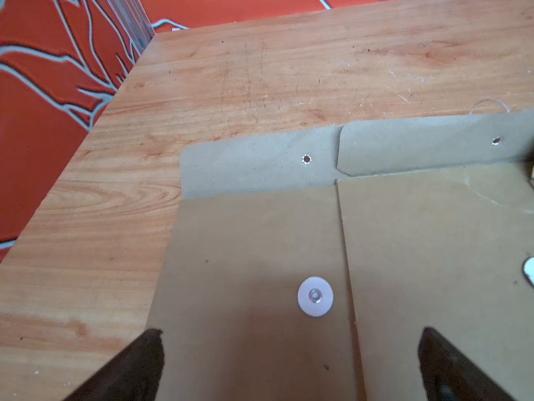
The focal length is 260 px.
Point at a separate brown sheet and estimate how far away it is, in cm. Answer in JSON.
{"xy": [262, 369], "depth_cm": 15.4}
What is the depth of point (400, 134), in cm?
19.7
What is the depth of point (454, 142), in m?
0.200
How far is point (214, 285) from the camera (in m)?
0.187
